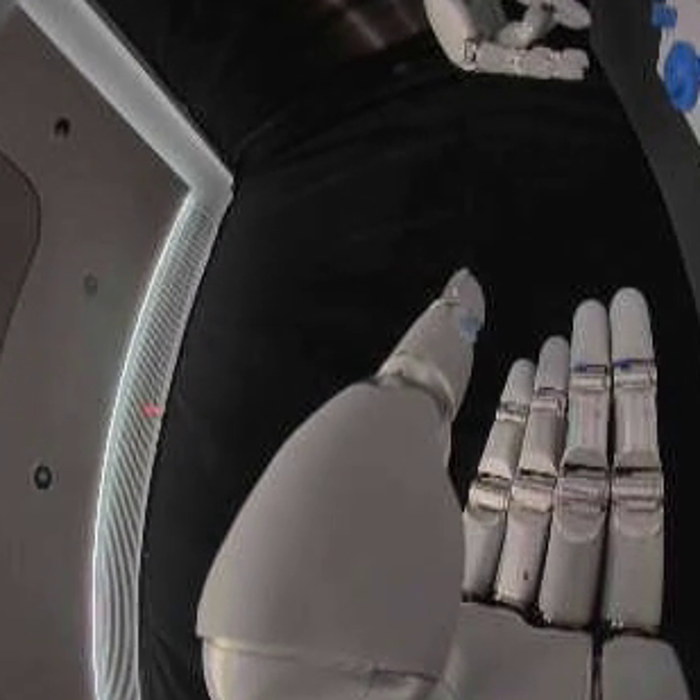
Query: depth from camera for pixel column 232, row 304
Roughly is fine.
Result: That's 128 cm.
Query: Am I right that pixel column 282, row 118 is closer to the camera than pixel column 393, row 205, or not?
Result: no
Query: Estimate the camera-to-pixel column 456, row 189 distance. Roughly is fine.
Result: It's about 90 cm away.
